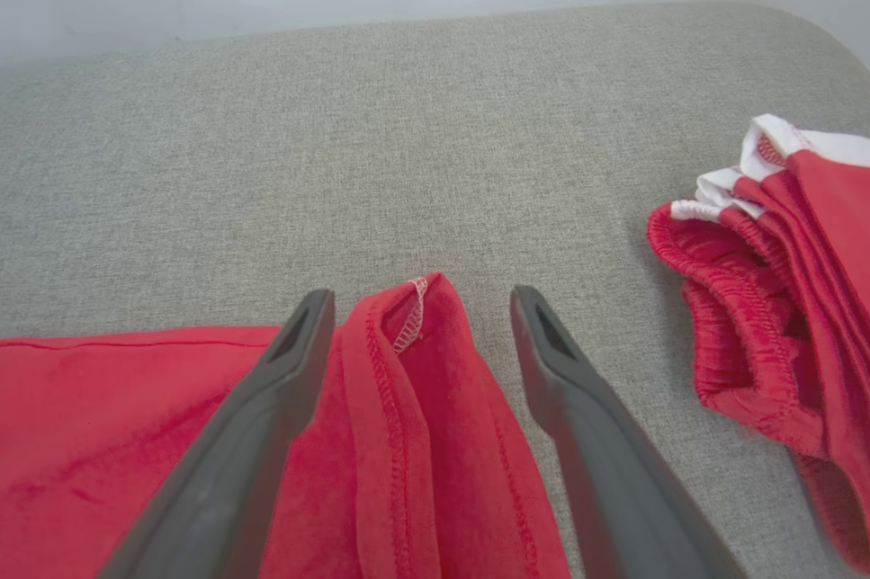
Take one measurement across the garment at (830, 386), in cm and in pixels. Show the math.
Actual size ~ 14.2 cm
Opposite edges: (830, 134), (830, 535)
Apparent size = 535 - 134 = 401 px
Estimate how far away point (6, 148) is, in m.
0.210
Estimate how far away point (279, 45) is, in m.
0.255
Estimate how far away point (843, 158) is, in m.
0.155
